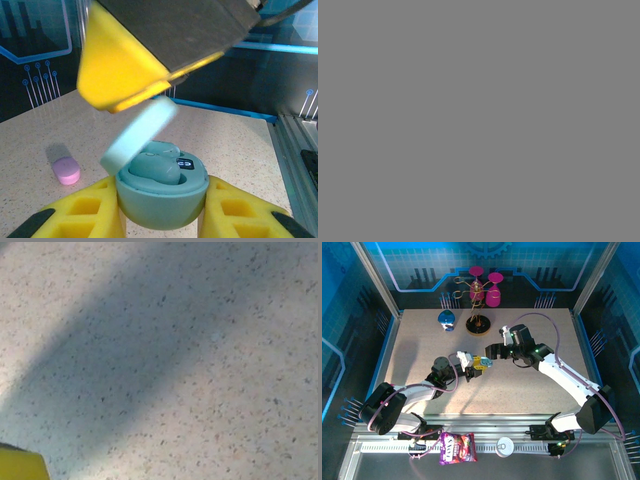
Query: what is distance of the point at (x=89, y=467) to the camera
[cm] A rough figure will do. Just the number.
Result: 38
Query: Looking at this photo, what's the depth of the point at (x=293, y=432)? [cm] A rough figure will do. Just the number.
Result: 30
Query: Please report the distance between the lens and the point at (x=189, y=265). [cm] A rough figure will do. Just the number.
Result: 37
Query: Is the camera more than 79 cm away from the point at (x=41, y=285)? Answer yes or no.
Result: no
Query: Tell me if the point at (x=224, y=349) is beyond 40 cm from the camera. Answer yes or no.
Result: no
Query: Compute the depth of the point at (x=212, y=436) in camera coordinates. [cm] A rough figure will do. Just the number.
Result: 33
